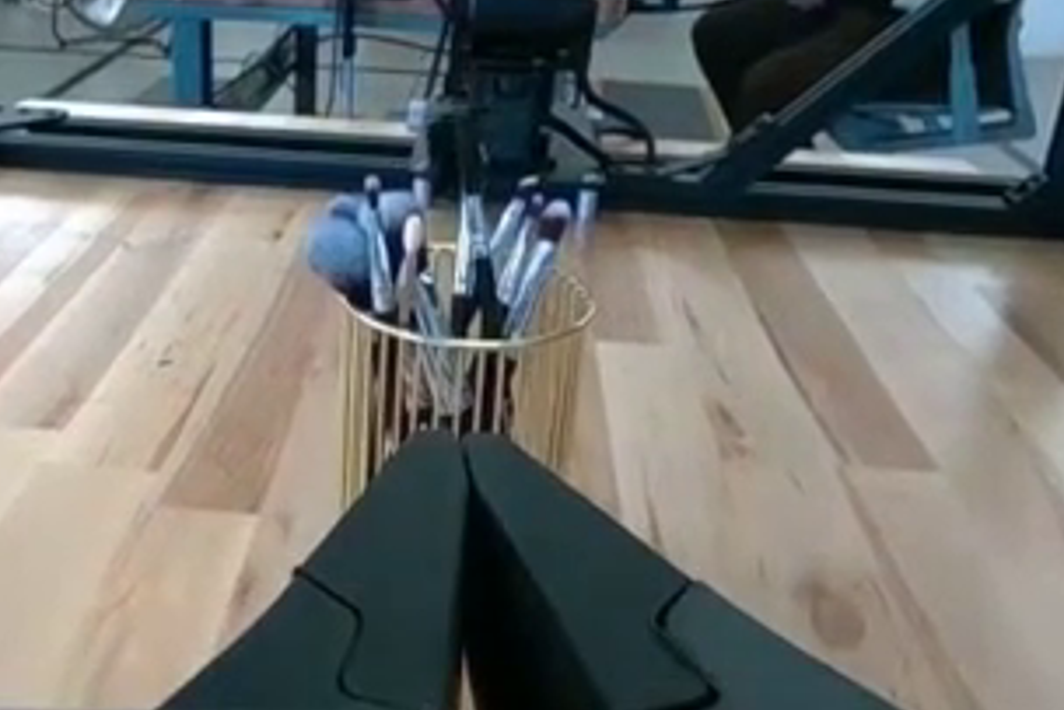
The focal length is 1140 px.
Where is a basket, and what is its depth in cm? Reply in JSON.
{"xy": [421, 386], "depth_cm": 32.4}
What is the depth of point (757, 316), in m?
0.586
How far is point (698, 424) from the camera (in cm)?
47.8
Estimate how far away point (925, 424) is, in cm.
48.5
